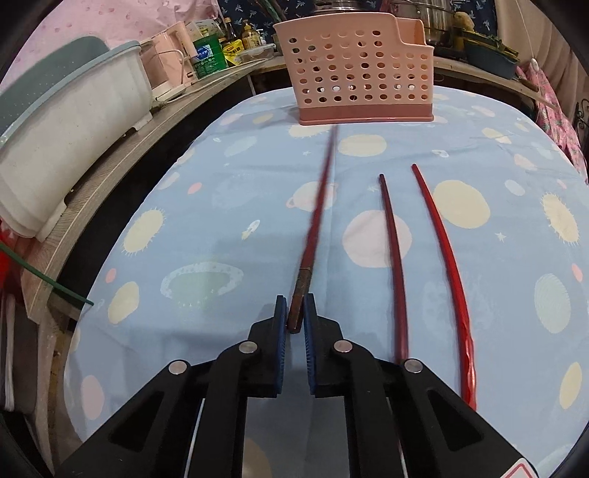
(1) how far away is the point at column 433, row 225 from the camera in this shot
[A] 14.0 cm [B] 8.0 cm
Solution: A
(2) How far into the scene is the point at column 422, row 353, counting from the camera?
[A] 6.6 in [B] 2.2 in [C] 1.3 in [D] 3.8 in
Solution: D
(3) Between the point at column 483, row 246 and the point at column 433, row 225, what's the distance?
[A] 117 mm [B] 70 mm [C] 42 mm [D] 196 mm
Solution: C
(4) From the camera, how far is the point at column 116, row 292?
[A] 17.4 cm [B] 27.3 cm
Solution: A
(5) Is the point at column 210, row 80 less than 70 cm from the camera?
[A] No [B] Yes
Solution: B
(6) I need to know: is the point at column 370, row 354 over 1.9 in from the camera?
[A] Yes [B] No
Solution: A
